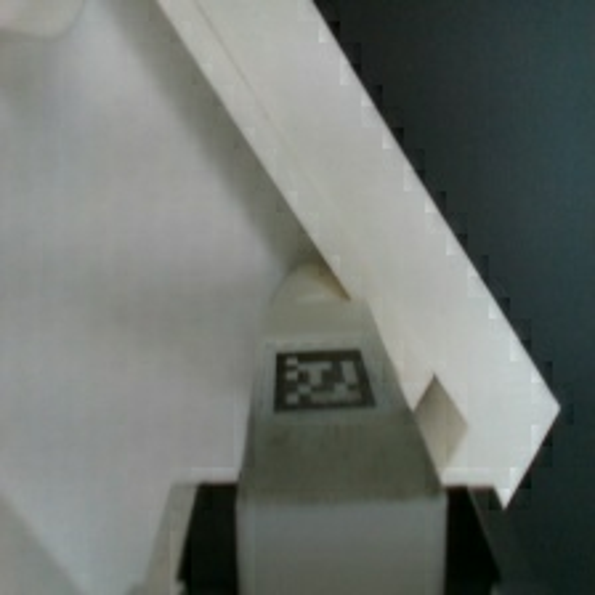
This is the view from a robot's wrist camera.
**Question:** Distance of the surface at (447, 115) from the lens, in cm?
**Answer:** Around 14.1 centimetres.

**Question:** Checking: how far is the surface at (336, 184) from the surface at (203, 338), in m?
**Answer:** I get 0.061 metres.

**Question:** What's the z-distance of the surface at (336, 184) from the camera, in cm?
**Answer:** The camera is 11.6 centimetres from the surface at (336, 184).

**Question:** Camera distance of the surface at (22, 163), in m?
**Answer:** Looks like 0.142 metres.

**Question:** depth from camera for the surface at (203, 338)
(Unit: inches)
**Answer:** Somewhere near 5.8 inches.

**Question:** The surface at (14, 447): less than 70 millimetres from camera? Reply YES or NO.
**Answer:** NO

